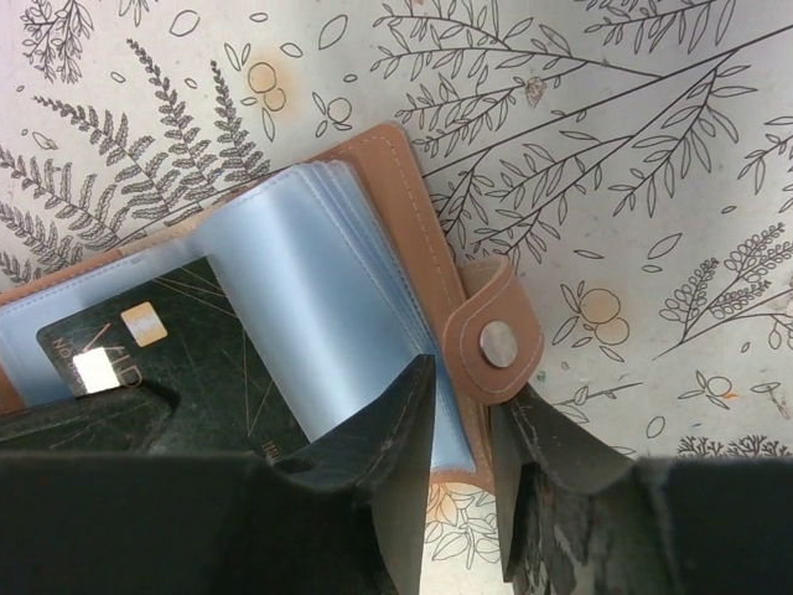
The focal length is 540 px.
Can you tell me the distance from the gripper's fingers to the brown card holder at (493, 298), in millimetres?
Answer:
34 millimetres
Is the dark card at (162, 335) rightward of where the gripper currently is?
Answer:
no
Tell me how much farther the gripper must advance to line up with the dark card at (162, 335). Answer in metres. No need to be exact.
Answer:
0.01 metres
